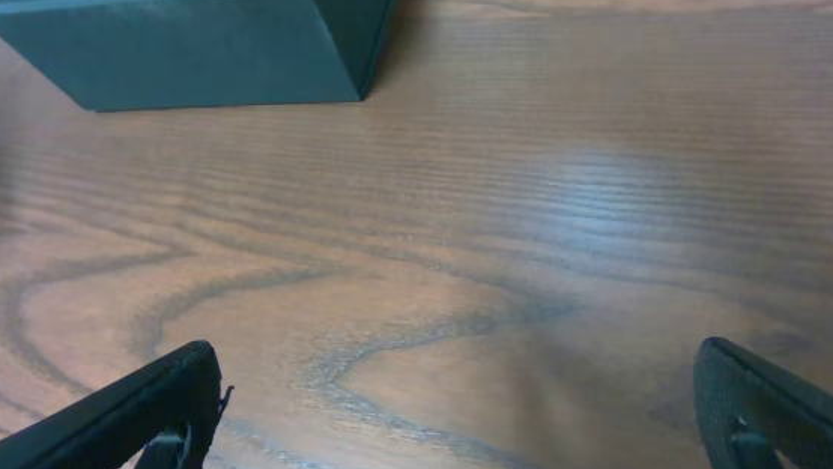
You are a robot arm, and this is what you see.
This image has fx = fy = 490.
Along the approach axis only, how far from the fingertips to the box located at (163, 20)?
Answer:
187 millimeters
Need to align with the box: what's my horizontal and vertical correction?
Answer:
left: 145 millimeters, up: 53 millimeters
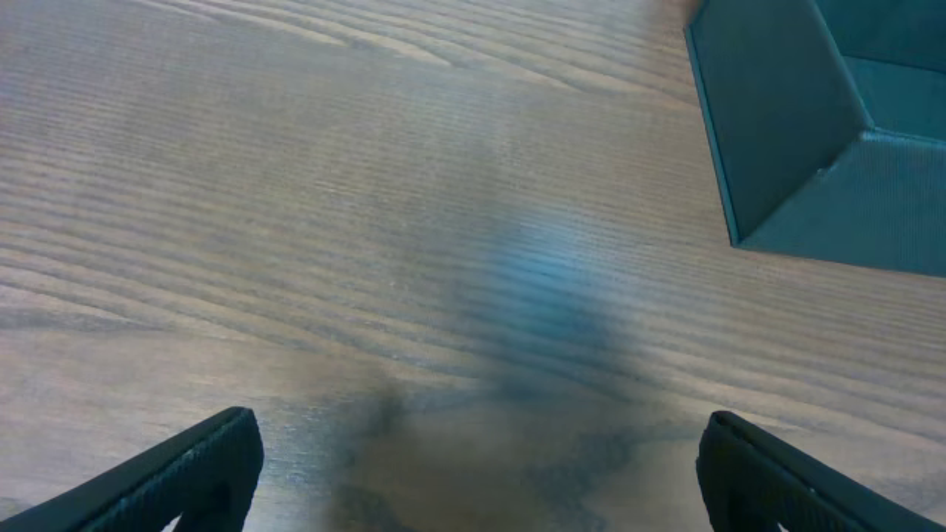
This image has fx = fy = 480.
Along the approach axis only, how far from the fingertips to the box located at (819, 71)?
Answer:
138 millimeters
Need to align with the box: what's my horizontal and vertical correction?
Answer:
right: 140 millimeters, up: 59 millimeters
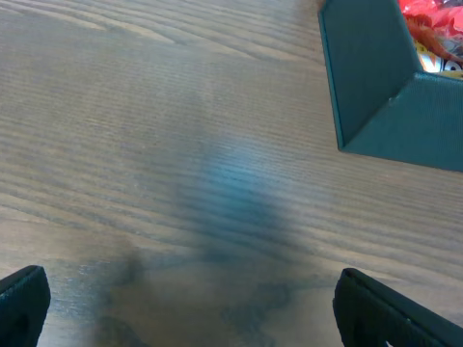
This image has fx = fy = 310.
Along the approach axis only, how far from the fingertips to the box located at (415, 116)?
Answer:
121 millimeters
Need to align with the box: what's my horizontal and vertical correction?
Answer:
right: 143 millimeters, up: 19 millimeters
